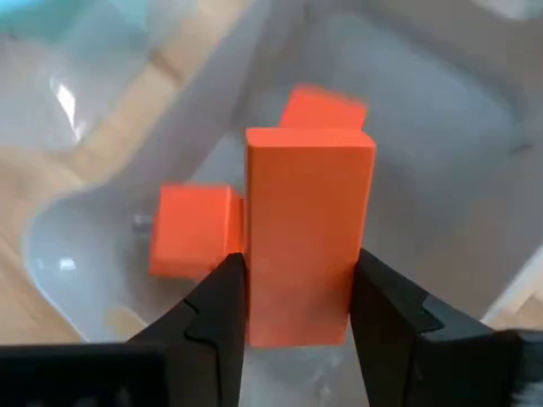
the red-orange bar @ (x=306, y=231) depth estimate	8.7 cm.
est. distance the red-orange bar @ (x=306, y=231) to the surface at (x=130, y=139)	17.4 cm.
distance from camera to the surface at (x=213, y=28)	22.8 cm.
